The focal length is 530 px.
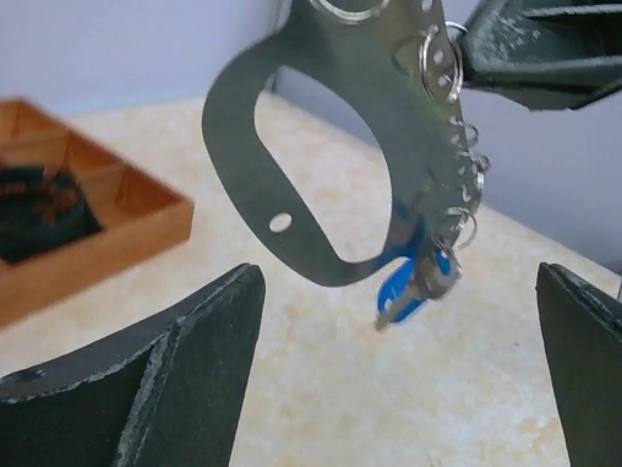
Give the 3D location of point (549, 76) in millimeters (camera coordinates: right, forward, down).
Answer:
(86, 178, -57)

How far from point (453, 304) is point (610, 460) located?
0.492 meters

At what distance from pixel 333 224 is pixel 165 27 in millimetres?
408

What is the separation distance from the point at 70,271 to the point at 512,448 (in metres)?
0.388

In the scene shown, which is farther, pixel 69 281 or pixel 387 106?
pixel 69 281

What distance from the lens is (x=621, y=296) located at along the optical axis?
66.6 cm

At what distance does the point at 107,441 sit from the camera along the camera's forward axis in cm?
7.7

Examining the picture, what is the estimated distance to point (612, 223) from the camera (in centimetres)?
75.0

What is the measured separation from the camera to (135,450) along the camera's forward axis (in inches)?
3.36

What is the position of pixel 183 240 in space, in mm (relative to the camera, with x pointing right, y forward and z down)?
(-126, 562, 7)

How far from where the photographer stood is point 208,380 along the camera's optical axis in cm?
11.4

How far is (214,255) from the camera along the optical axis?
1.833 feet

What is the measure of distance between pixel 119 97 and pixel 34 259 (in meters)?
0.441

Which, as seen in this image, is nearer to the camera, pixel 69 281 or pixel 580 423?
pixel 580 423

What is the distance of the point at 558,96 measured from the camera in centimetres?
20.0

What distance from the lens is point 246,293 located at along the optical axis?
0.138 metres

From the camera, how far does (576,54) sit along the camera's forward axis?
0.180 m

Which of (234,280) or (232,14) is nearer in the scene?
(234,280)

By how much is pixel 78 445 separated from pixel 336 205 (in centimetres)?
63.1

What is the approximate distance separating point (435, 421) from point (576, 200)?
49.9cm

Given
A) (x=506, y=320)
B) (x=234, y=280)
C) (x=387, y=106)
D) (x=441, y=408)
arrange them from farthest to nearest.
(x=506, y=320) → (x=441, y=408) → (x=387, y=106) → (x=234, y=280)

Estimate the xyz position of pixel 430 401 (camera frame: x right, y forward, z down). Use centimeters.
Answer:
(10.4, 45.2, 14.5)

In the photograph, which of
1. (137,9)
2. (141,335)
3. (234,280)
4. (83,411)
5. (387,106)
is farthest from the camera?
(137,9)
